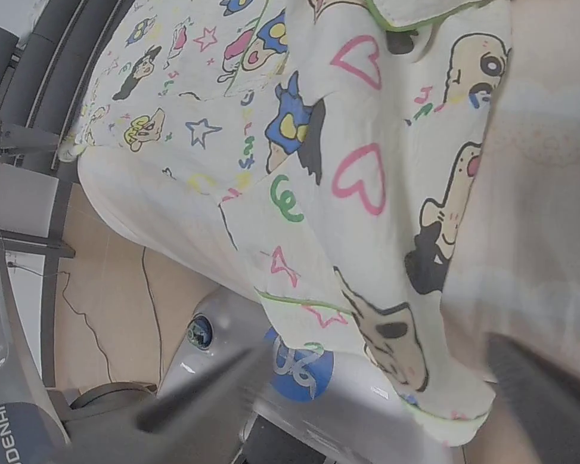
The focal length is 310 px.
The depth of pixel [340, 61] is 4 inches.
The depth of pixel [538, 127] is 3 inches.
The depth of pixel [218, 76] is 8 inches.
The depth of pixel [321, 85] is 4 inches.
